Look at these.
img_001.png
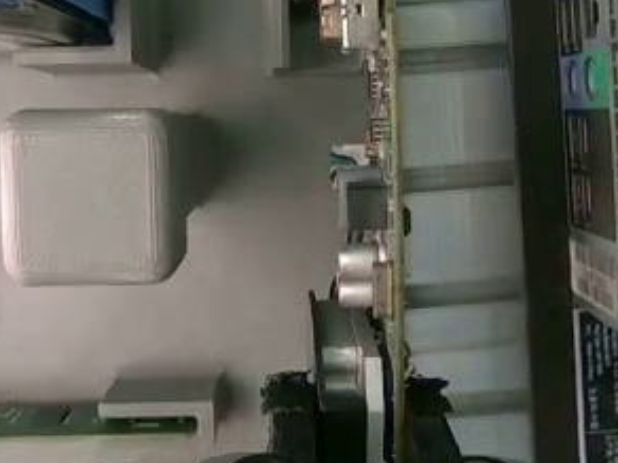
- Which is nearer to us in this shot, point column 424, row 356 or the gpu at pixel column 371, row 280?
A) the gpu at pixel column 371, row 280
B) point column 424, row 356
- A
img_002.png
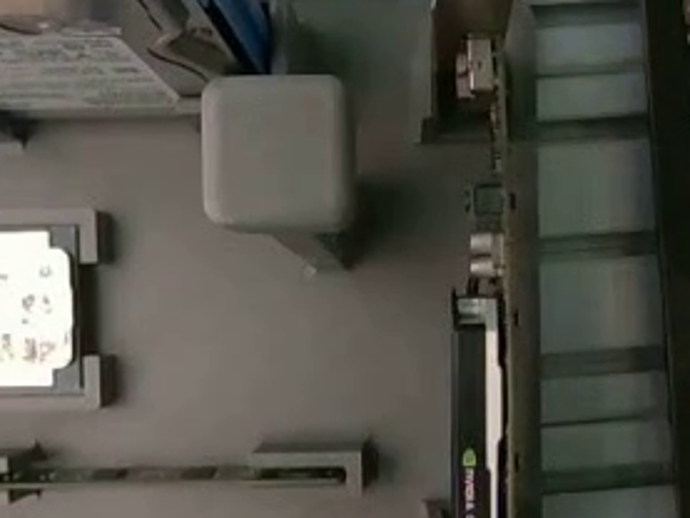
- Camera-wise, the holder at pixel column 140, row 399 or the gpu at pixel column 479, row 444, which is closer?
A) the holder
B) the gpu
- B
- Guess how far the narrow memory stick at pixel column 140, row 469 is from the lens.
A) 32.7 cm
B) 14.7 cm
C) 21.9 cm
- A
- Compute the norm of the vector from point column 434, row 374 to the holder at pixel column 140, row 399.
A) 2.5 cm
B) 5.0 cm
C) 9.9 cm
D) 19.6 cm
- C
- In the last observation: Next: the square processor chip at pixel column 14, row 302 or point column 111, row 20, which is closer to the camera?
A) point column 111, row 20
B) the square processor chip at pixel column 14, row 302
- A
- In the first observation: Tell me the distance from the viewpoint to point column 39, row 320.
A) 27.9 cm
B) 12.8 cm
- A
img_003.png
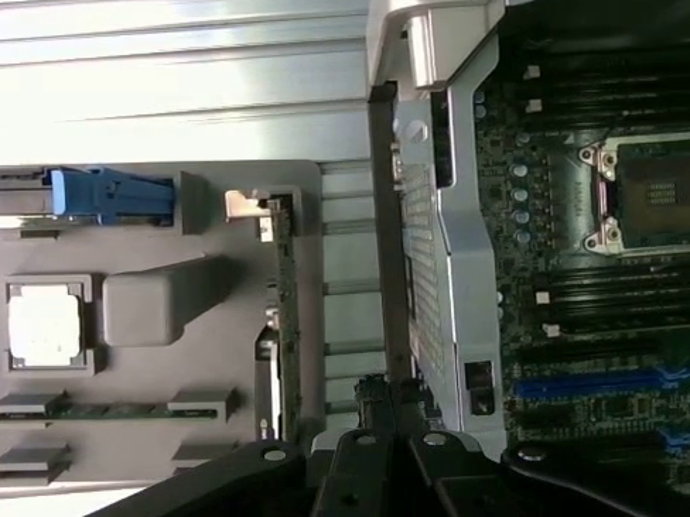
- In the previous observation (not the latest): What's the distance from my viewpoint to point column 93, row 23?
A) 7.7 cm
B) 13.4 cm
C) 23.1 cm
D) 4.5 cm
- C
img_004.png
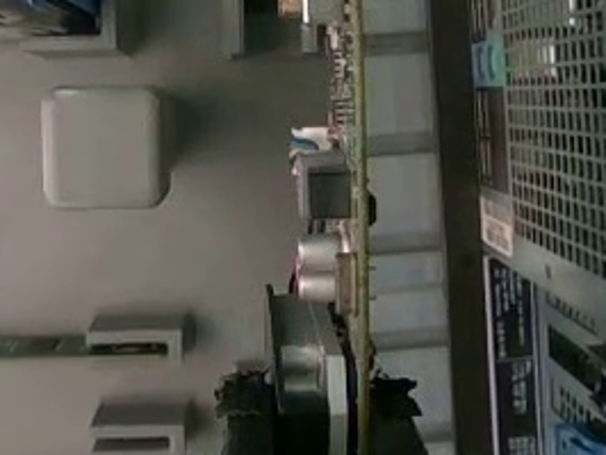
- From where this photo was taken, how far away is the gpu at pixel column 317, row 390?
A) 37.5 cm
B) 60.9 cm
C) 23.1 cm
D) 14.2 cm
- D
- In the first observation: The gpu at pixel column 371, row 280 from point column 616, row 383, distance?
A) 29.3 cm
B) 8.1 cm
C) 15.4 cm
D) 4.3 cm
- C
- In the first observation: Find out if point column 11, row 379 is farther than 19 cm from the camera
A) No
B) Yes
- B
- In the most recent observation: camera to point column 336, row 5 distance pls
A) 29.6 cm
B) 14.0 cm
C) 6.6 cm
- B
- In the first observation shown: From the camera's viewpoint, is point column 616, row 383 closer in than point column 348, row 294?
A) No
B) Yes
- A
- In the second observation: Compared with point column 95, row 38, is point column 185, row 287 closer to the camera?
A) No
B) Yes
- A
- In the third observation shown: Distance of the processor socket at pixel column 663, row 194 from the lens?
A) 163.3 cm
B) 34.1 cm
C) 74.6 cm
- B
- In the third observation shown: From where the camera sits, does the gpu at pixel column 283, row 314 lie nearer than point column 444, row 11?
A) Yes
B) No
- B
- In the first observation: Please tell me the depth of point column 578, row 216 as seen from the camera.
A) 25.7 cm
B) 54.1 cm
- A
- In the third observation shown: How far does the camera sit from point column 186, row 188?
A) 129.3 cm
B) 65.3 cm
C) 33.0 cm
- C
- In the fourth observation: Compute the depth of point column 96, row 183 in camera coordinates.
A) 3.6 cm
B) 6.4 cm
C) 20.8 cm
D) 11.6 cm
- C
